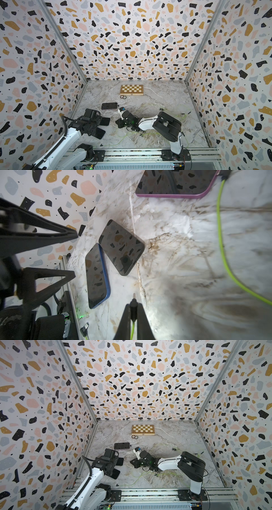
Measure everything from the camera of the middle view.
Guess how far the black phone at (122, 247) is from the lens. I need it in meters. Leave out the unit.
0.201

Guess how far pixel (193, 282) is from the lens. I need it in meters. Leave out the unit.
0.115

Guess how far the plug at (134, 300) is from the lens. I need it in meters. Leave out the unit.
0.096

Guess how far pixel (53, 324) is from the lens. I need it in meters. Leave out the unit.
0.225

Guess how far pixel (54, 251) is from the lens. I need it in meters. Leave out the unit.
0.439

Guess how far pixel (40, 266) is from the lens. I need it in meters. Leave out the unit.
0.430

